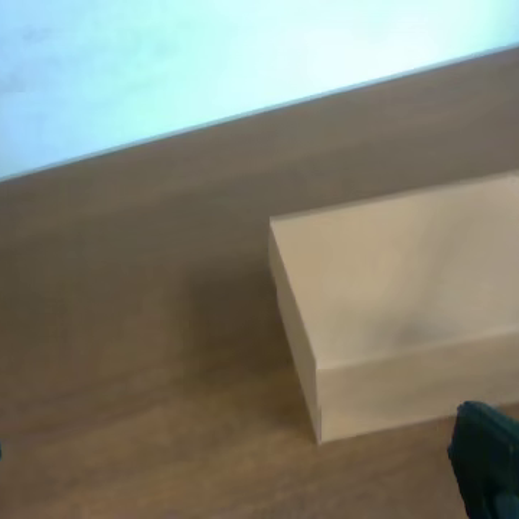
the box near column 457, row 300 distance along gripper axis ... 16.5 cm
required lateral move for the box ... right
